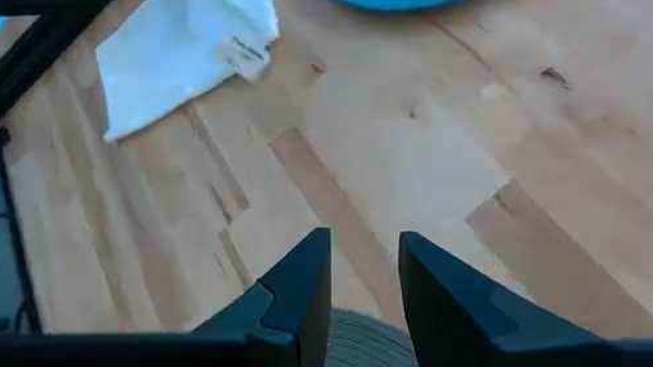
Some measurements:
State how much farther from the camera the point at 111,157 is than the point at 282,148.
9.2 cm.
The point at 8,177 further away than the point at 334,347?
Yes.
what is distance of the point at 169,97 to the camera
45.1 cm.
I want to know how far the point at 480,257 is from the camera.
29.0 cm.
Camera-to-point at 582,11 range?
30.4 cm.
